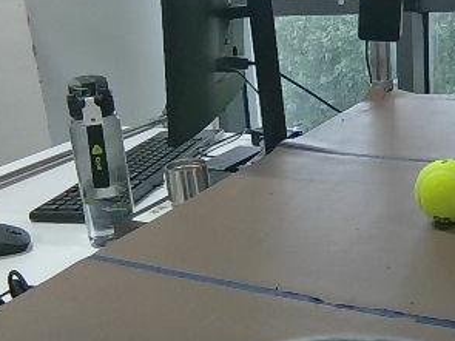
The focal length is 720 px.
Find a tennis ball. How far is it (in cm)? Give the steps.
Position in the image: (449, 184)
Edge pixels: (448, 159), (448, 222)
Span in pixels = 222 − 159 = 63 px
Real span ≈ 6.5 cm
Distance from the camera = focal length × real span ÷ span in pixels = 720 × 6.5 ÷ 63 = 74.3 cm
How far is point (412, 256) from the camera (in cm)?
68.8
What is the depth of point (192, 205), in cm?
87.1
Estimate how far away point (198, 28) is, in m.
1.062
